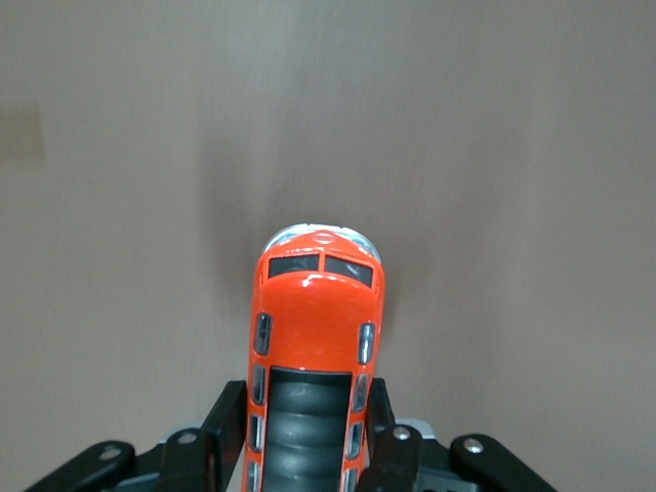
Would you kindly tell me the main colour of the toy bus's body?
Bright orange-red.
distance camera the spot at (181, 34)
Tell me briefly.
Somewhere near 0.158 m.
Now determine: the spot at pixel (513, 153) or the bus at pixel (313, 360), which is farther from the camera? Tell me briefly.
The spot at pixel (513, 153).
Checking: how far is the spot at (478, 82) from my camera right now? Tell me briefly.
Looks like 0.164 m.
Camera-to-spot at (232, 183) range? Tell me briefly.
I'd estimate 0.168 m.
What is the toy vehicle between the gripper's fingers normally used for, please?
It is normally used for play or for display.
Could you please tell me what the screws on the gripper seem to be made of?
The screws seem to be made of metal.
